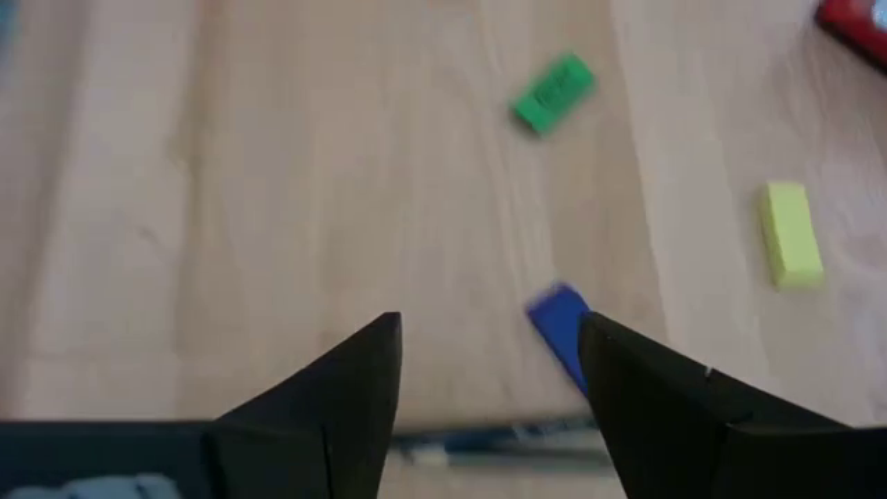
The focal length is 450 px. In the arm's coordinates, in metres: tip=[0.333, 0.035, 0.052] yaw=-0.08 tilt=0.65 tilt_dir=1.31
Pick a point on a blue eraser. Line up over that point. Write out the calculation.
Blue eraser: at (560, 330)
Spot straight below the gripper: (449, 347)
Offset right in the image: about 0.044 m
Offset up in the image: about 0.007 m
Image right, in the arm's axes = (cos(yaw), sin(yaw)) = (cos(-0.08), sin(-0.08)) = (0.997, -0.080)
Image up, in the arm's axes = (-sin(yaw), cos(yaw)) = (0.080, 0.997)
Move = offset right * image right + offset up * image up = 0.044 * (0.997, -0.080) + 0.007 * (0.080, 0.997) = (0.044, 0.003) m
Goal = tip + move = (0.333, 0.035) + (0.044, 0.003) = (0.377, 0.038) m
Distance to move = sqrt(0.044^2 + 0.003^2) = 0.044 m
Lined up already (within 0.02 m)? 0.044 >= 0.02, so no
